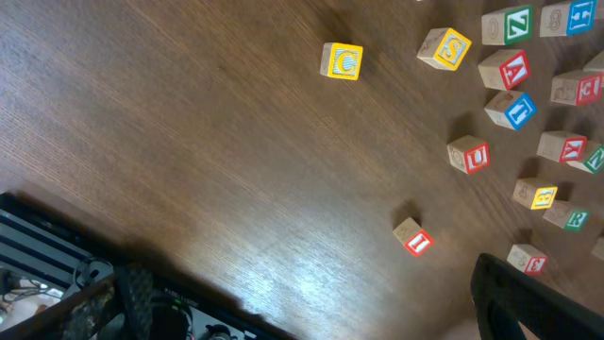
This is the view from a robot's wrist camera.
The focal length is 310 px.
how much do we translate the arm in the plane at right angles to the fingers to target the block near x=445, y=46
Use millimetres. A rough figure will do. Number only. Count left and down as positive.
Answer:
(-137, -51)
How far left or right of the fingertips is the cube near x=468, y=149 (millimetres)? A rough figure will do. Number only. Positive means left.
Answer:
-185
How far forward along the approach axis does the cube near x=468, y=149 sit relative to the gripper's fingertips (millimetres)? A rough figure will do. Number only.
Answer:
246
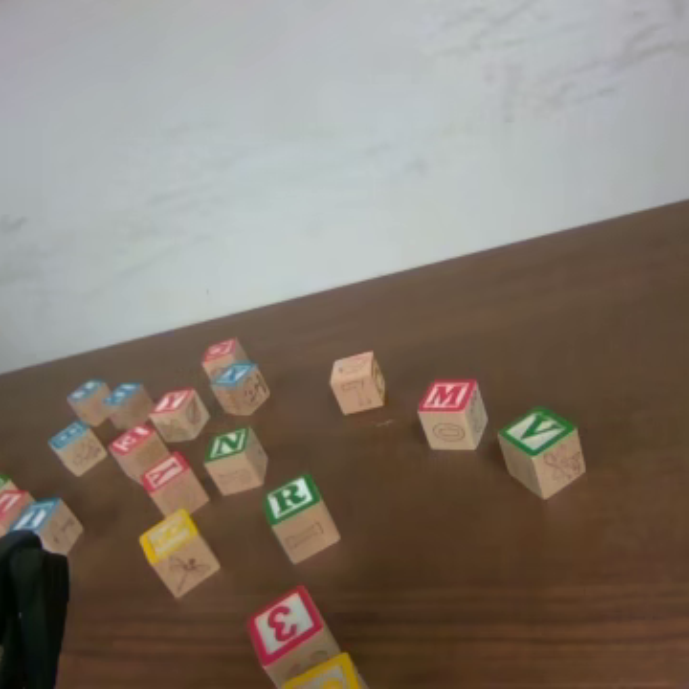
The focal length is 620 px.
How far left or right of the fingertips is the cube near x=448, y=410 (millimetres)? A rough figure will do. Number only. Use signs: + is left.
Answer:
-54
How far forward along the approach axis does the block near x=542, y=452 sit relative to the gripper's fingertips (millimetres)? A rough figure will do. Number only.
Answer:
187
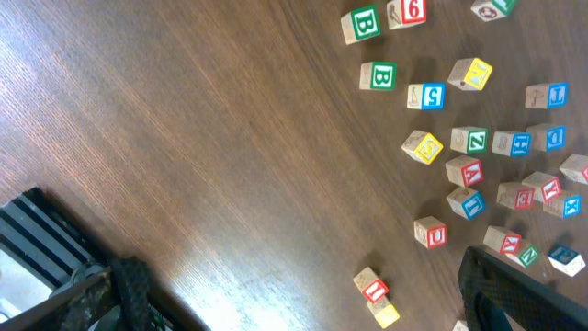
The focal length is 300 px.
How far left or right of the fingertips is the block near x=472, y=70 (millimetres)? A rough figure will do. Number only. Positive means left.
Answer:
-215
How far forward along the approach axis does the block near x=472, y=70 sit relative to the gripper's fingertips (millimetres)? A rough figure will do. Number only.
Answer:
303
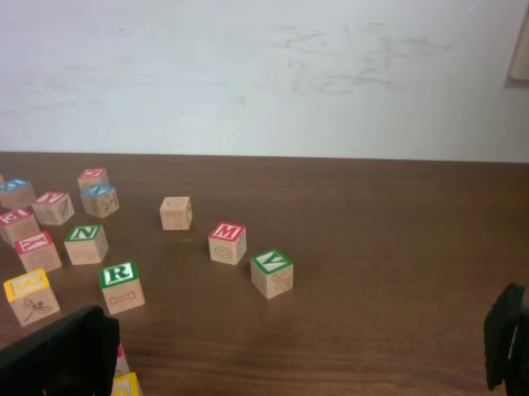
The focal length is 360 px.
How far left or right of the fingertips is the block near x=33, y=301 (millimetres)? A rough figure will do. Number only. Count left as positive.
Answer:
+215
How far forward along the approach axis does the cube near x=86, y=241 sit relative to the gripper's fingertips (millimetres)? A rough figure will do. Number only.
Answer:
240
